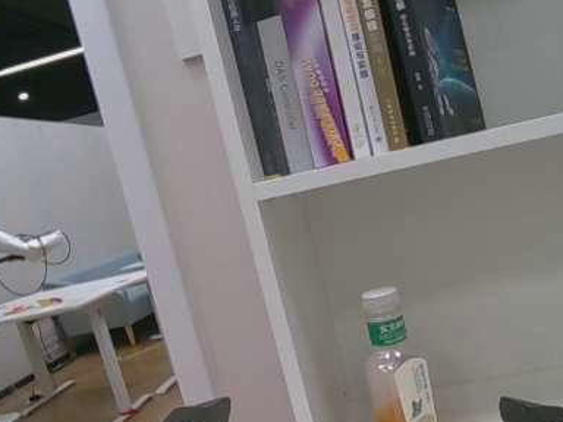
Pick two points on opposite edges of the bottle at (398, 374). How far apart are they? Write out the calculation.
True size ≈ 6.6 cm
Edges: (367, 382), (427, 368)
Size in pixels = sqrt((427 - 367)^2 + (382 - 368)^2) = 62 px
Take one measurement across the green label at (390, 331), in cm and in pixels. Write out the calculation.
True size ≈ 3.8 cm
Edges: (369, 336), (405, 328)
Size in pixels = sqrt((405 - 369)^2 + (336 - 328)^2) = 37 px
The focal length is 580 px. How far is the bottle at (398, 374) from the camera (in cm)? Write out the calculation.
Distance from the camera = focal length * true size / size in pixels = 580 * 6.6 / 62 = 61.7 cm
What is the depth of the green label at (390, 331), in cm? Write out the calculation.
Distance from the camera = focal length * true size / size in pixels = 580 * 3.8 / 37 = 59.6 cm
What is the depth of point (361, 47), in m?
0.569
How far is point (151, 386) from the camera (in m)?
3.557
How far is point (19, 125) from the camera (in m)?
4.184
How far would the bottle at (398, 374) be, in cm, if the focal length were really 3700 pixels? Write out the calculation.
Distance from the camera = focal length * true size / size in pixels = 3700 * 6.6 / 62 = 393.9 cm
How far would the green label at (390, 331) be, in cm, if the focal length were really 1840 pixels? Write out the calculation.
Distance from the camera = focal length * true size / size in pixels = 1840 * 3.8 / 37 = 189.0 cm
